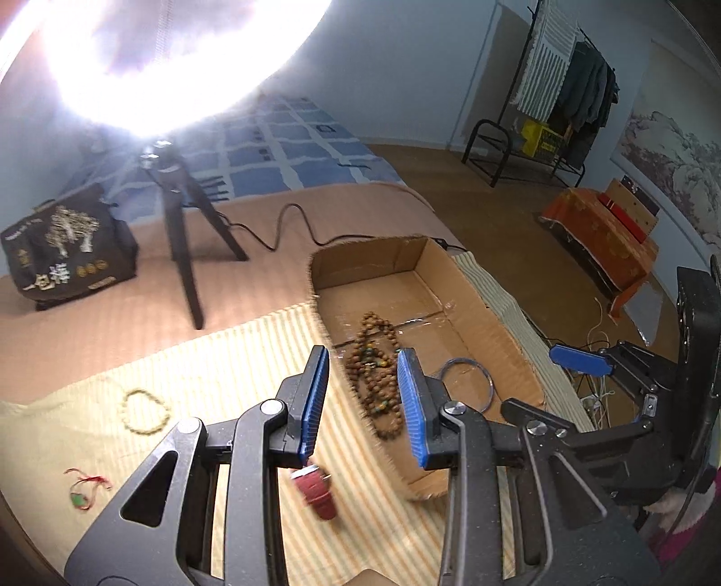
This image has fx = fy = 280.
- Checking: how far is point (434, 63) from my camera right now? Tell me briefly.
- Point (434, 63) is at a depth of 126.4cm.
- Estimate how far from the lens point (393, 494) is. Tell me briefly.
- The depth of point (393, 494) is 19.4cm.
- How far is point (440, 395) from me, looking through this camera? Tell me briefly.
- The distance between the lens and point (440, 395) is 8.5cm.
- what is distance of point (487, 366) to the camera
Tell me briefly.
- The picture puts point (487, 366) at a depth of 28.5cm.
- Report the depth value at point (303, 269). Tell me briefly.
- The depth at point (303, 269) is 35.7cm.
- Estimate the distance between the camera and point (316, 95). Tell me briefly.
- The depth at point (316, 95) is 122.9cm.
